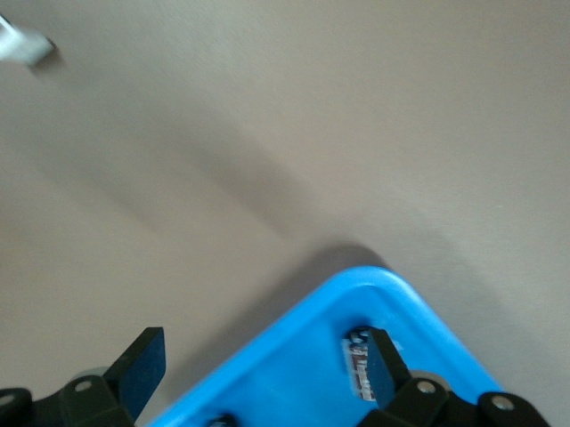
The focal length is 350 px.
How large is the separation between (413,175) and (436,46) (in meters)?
0.087

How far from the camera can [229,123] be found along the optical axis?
24.7 cm

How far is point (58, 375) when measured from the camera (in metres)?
0.300

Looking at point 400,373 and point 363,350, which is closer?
point 400,373

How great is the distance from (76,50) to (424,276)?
303 millimetres

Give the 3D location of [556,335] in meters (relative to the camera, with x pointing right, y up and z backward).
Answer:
(0.207, -0.092, -0.264)

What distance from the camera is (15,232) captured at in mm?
275

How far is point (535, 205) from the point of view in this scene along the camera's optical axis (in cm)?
24.6

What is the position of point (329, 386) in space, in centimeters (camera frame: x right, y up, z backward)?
(3.5, -14.0, -28.3)

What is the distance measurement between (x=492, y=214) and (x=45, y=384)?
1.297ft

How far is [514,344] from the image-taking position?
0.268 metres

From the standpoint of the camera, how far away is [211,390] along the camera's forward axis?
0.839ft

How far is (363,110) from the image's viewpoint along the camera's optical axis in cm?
24.0

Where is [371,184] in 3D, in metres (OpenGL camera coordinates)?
(0.061, 0.024, -0.250)

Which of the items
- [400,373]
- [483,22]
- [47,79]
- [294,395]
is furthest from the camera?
[294,395]

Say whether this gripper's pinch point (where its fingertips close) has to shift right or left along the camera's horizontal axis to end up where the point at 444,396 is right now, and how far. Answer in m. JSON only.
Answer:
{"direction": "right", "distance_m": 0.056}

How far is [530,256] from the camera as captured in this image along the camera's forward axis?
0.831ft

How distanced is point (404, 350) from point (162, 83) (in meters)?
0.273

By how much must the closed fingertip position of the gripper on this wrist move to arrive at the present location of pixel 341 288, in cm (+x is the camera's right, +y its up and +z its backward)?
(4.7, 1.4, -6.9)

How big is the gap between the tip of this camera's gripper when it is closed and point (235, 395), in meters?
0.157

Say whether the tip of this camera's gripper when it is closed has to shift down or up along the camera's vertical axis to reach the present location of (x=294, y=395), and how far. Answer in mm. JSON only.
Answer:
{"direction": "down", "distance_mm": 87}

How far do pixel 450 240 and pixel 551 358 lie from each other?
12.8cm

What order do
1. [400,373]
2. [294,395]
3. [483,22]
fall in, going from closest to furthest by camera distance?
[400,373], [483,22], [294,395]

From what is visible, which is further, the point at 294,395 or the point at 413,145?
the point at 294,395

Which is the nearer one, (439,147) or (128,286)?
(439,147)

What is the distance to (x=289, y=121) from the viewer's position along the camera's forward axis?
0.803ft

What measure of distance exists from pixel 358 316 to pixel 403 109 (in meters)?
0.157
